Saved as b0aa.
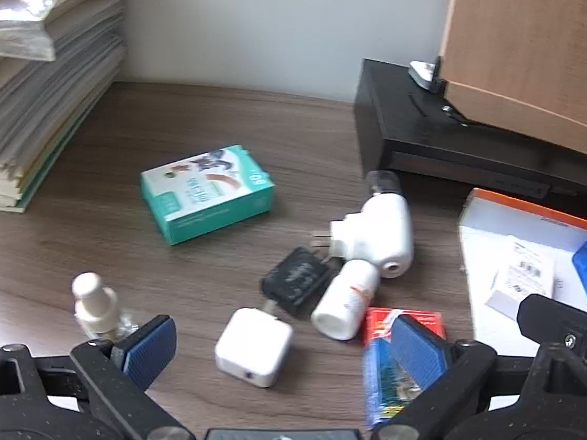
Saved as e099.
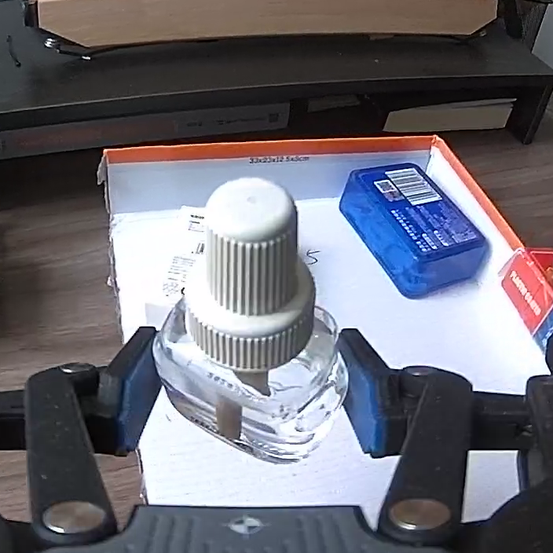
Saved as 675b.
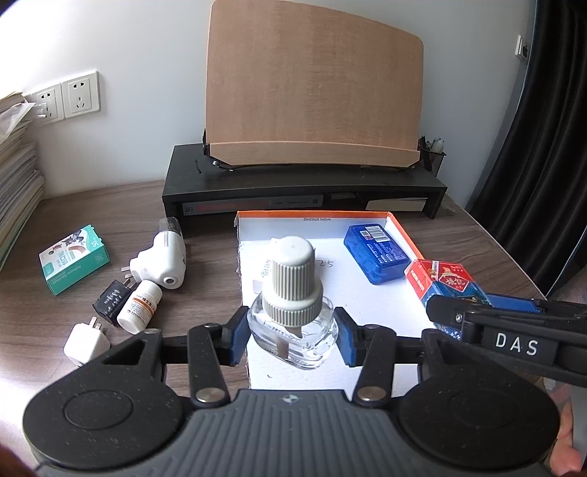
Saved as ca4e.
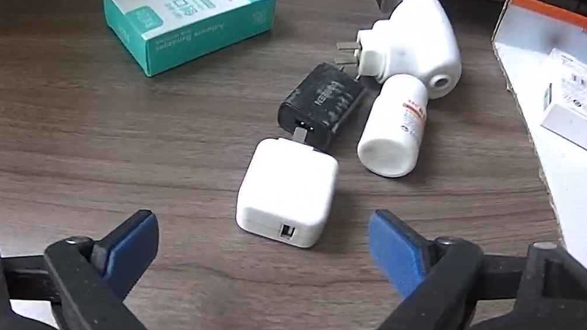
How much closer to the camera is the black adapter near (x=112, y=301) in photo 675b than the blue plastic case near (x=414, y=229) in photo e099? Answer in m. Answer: 0.086 meters.
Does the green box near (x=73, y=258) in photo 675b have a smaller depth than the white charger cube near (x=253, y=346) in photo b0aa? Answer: No.
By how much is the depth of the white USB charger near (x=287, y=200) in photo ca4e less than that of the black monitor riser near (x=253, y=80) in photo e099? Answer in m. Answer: 0.187 meters.
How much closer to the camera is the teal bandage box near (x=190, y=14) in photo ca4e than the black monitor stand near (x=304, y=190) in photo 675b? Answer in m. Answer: 0.115 meters.
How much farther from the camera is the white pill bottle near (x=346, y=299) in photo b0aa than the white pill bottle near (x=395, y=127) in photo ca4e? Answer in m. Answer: 0.048 meters.
